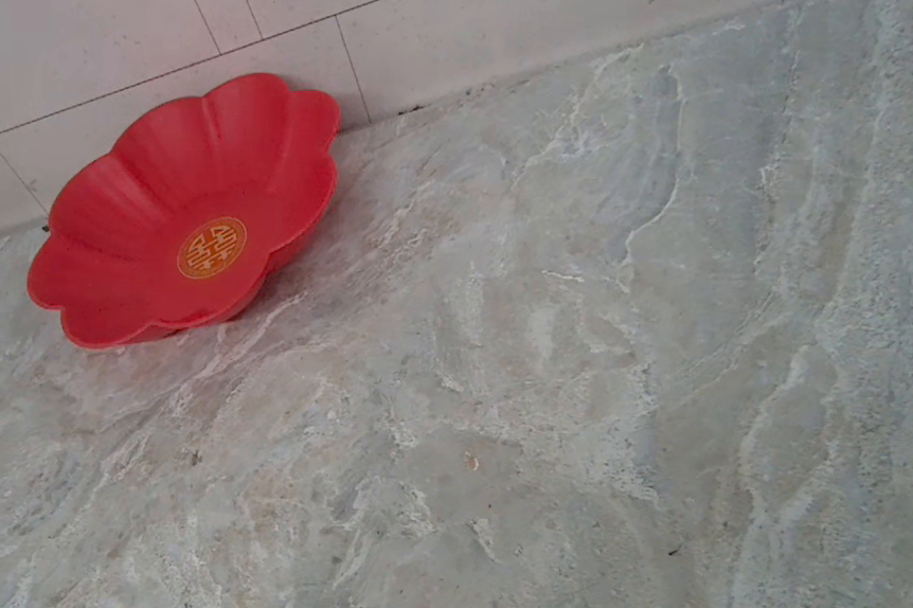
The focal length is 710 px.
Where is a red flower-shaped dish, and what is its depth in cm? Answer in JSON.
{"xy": [185, 213], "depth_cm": 59.0}
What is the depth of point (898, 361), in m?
0.34
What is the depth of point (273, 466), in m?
0.43
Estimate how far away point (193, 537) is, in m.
0.42
